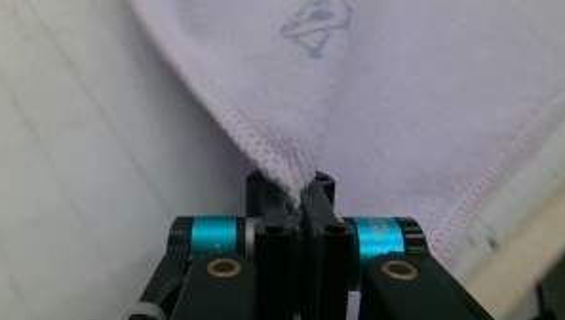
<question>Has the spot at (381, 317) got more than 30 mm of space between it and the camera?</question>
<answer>Yep</answer>
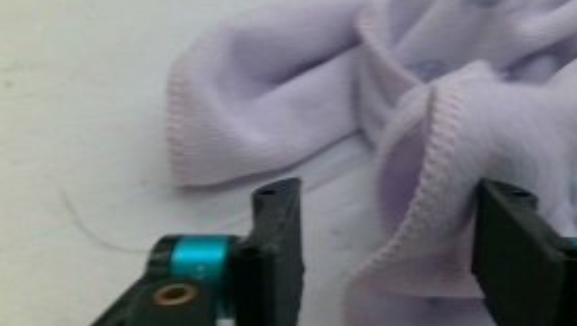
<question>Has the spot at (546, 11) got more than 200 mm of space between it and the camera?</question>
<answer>Nope</answer>
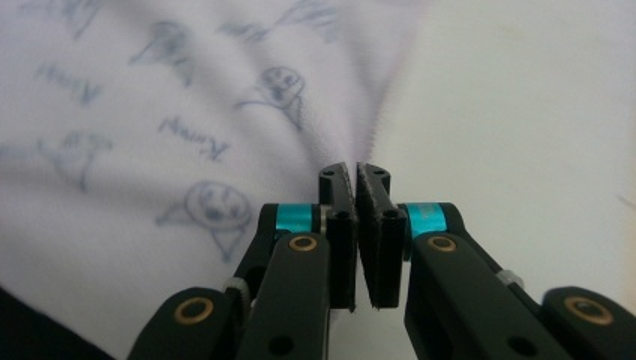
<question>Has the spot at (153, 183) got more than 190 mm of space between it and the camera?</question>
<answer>Nope</answer>
